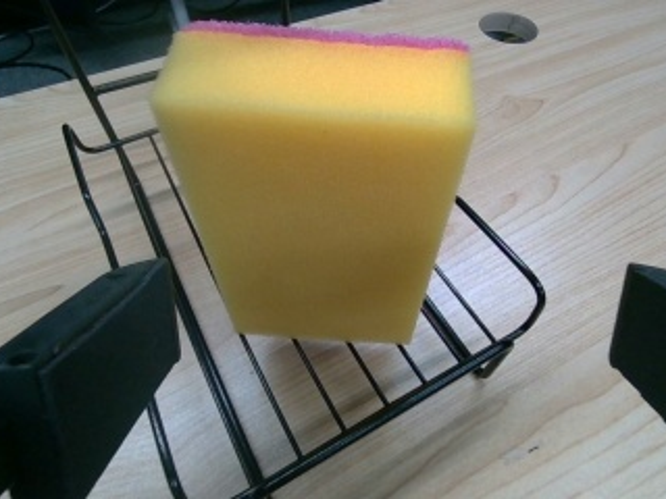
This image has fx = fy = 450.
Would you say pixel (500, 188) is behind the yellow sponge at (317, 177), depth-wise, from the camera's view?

Yep

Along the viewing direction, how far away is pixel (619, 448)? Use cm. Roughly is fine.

Looks like 19 cm.

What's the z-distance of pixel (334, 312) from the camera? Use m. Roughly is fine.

About 0.16 m.

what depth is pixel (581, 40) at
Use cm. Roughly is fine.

Roughly 37 cm.

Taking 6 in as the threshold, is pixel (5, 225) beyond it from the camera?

Yep

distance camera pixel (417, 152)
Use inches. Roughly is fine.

Its depth is about 4 in.

